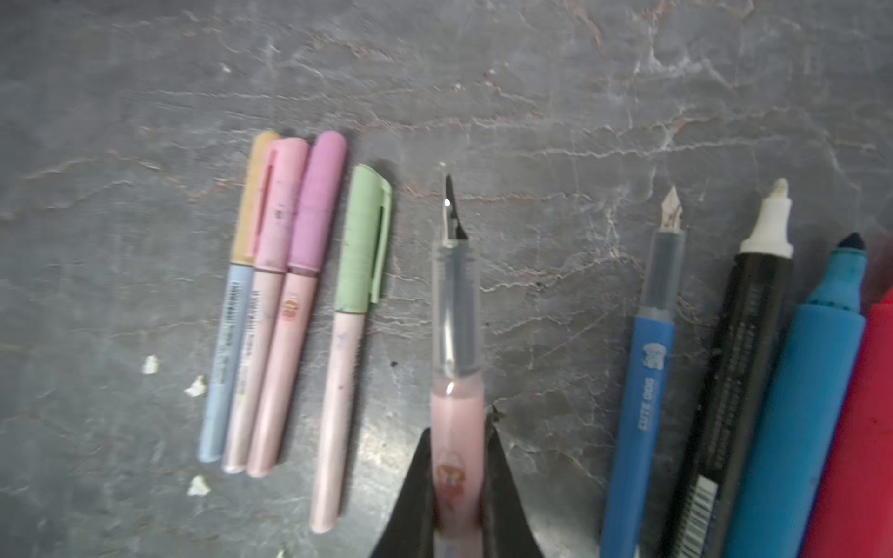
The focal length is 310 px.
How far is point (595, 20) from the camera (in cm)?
13.5
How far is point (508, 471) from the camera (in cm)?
7.8
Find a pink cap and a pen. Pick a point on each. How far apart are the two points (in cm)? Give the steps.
Pink cap: at (317, 198), depth ~ 13.8 cm
Pen: at (367, 223), depth ~ 13.3 cm
Gap across the image ~ 2.6 cm
Depth gap = 13.8 - 13.3 = 0.5 cm
Distance = sqrt(gap across the image**2 + depth gap**2) = sqrt(2.6**2 + 0.5**2) = 2.6 cm
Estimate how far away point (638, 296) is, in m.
0.119
